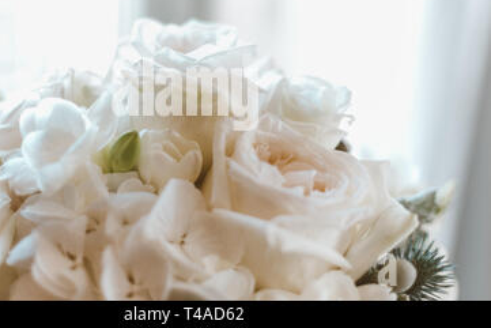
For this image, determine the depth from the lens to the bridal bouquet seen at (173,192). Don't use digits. forty centimetres
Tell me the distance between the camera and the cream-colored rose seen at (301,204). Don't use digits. thirty-nine centimetres
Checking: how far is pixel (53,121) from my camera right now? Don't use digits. forty centimetres
